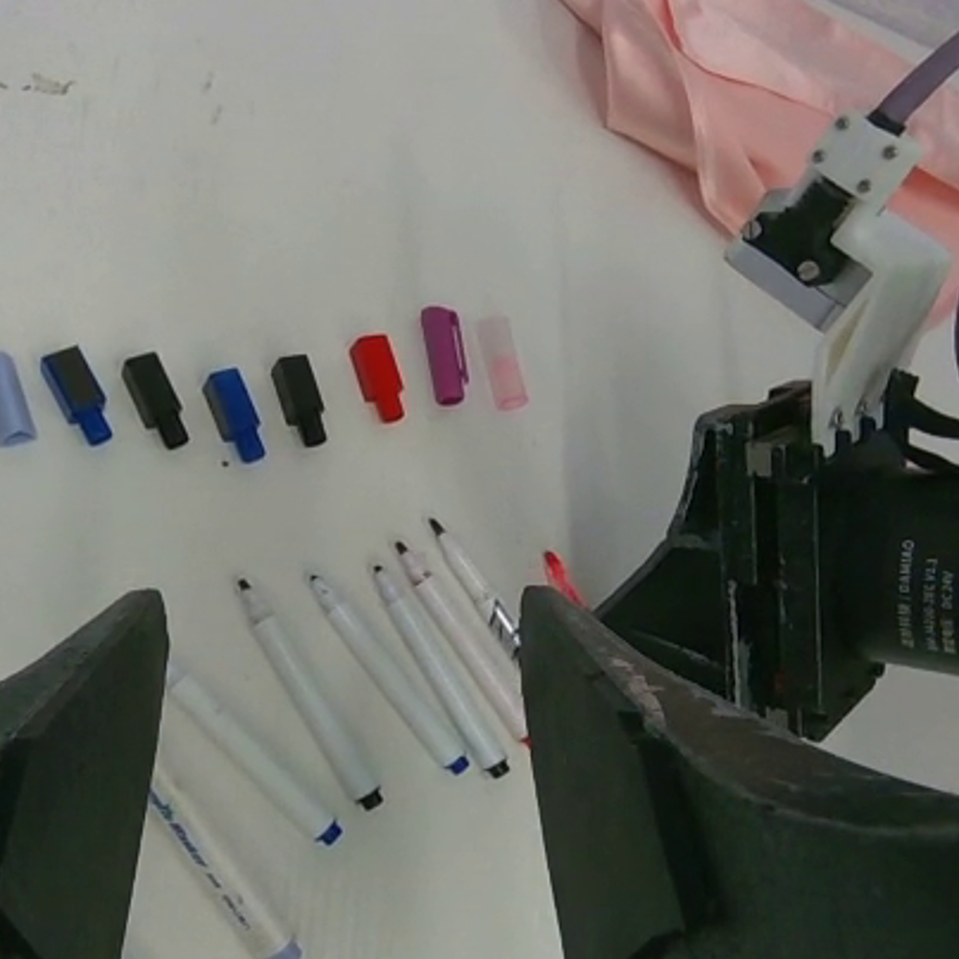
Robot, is the white pen barrel at (x=353, y=769) under 90mm from your finger tips?
no
How far to the side of the end effector does the pink cloth at (x=729, y=72) lie? (Unit: mm)
right by 196mm
Which side of the fingers is the small pink pen cap at (x=496, y=341) on, and how far over? (Unit: mm)
right by 64mm
If the hand keeps moving straight where it points, how far until the fingertips are level with the small pink pen cap at (x=496, y=341)? (Unit: mm)
around 218mm
Question for the scene: gripper goes 200mm ahead in its facing direction — is the pink cloth at (x=729, y=72) still beyond it?
yes
